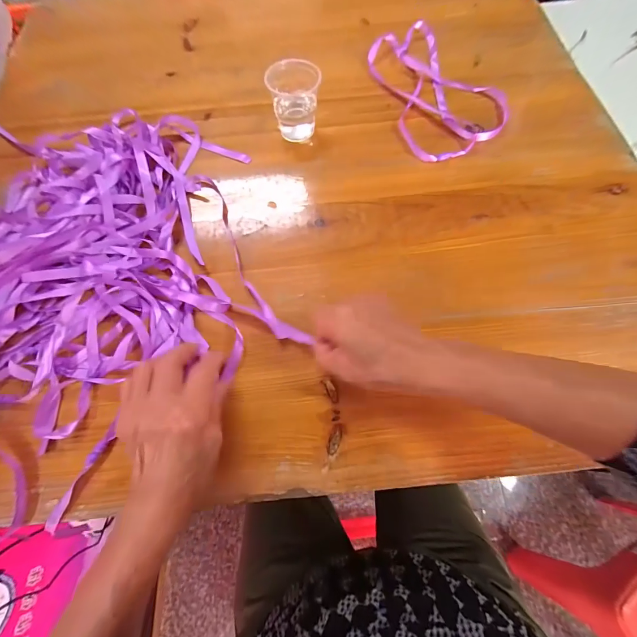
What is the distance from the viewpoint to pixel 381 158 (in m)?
0.407

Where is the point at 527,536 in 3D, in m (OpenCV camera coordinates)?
(0.568, 0.593, 0.878)

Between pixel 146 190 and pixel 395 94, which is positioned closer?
pixel 146 190

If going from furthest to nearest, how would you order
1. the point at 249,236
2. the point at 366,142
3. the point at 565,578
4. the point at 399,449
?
the point at 565,578
the point at 366,142
the point at 249,236
the point at 399,449

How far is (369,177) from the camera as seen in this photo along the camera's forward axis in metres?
0.395

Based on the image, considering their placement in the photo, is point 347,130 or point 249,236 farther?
point 347,130

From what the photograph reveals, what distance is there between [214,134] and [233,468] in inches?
16.10

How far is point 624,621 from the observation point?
0.546m

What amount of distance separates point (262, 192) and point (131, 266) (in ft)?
0.555

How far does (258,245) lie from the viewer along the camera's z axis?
0.361 meters

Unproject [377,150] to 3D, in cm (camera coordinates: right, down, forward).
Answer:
(7.5, -21.4, 41.2)

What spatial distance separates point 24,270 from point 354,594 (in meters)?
0.472

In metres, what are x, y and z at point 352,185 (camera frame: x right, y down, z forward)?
(0.041, -0.161, 0.391)

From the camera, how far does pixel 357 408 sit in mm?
296

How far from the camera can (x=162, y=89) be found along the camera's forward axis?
0.482 meters

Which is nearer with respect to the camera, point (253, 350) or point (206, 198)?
point (253, 350)

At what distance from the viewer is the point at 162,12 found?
539 mm

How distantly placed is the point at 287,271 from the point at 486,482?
94.0cm

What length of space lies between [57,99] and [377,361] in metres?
0.590

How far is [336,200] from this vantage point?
38.4cm

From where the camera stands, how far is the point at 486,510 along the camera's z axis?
90.3cm

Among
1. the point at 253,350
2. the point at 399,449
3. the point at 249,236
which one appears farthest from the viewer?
the point at 249,236

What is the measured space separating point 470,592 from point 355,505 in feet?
2.081
